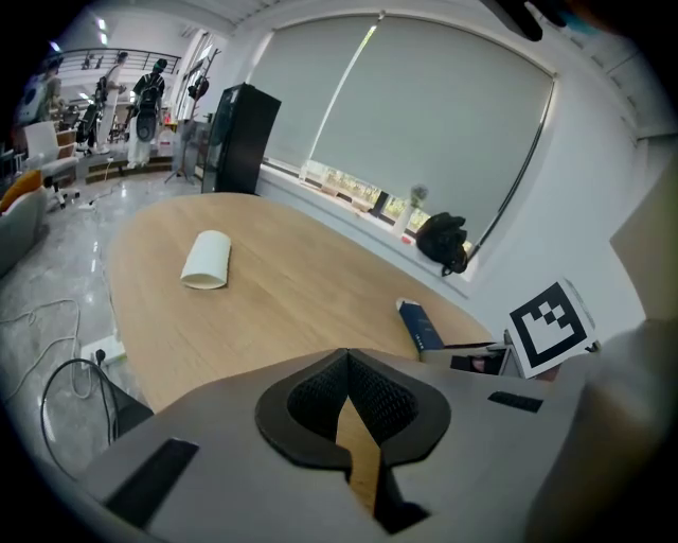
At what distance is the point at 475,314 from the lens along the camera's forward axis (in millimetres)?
1040

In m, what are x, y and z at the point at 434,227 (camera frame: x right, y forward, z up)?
(0.618, 0.984, 0.291)

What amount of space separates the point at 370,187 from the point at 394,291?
4.113 ft

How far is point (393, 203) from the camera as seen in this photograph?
1.31 meters

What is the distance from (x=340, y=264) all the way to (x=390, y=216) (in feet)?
4.04

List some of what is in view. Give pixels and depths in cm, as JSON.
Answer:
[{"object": "white paper roll", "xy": [207, 260], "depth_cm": 15.7}]

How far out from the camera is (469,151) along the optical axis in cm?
83.6

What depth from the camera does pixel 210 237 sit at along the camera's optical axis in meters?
0.19

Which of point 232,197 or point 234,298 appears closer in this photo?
point 234,298

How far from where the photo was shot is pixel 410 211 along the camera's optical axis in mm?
1083

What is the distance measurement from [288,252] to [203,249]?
142 millimetres

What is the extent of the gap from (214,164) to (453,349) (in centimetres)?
168.6

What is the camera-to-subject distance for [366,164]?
1.21 metres

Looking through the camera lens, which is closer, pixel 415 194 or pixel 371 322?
pixel 371 322

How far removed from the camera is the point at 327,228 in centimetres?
47.0

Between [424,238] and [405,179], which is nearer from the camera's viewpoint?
[424,238]

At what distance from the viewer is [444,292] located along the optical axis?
43.45 inches

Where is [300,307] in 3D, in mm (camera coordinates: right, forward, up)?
(-55, 198, -47)
